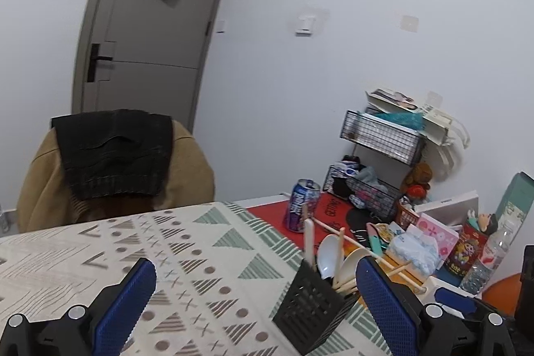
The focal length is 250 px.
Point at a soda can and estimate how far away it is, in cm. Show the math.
Location: (306, 191)
Endpoints: (293, 231), (310, 179)
Size in the image = sqrt((310 - 293)^2 + (231 - 179)^2) = 55 px
Real size ≈ 12.3 cm
Depth = focal length * real size / size in the image = 250 * 12.3 / 55 = 55.9 cm
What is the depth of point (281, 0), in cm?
103.0
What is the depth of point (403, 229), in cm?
66.2
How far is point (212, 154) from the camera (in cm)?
164.9
